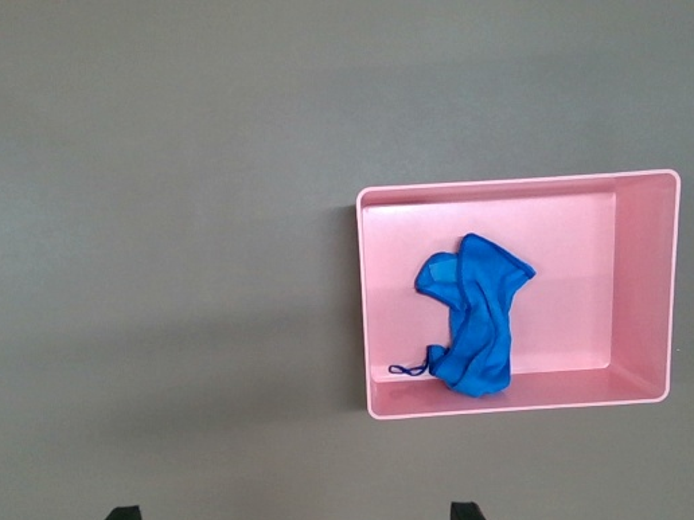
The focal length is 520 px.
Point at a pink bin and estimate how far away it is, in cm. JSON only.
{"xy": [595, 234], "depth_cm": 61.1}
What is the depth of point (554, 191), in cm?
59.5
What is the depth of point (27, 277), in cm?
62.9
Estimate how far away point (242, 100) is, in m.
0.590
